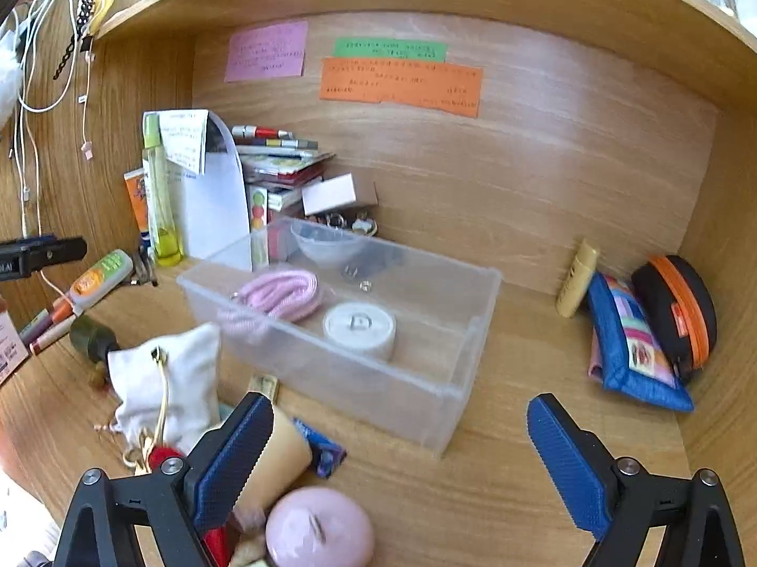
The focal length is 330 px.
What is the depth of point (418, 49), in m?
0.291
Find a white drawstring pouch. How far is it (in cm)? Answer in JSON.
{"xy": [176, 375], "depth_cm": 17.3}
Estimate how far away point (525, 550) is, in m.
0.158
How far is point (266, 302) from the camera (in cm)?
29.7
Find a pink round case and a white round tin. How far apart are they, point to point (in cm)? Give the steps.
Pink round case: pixel (319, 537), depth ≈ 12.6 cm
White round tin: pixel (359, 328), depth ≈ 27.6 cm
Offset across the image ≈ 9.4 cm
Depth offset = 27.6 - 12.6 = 15.0 cm
Distance = √(offset across the image² + depth offset²) = √(9.4² + 15.0²) = 17.7 cm
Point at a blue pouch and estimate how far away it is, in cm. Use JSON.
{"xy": [629, 349], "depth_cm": 24.4}
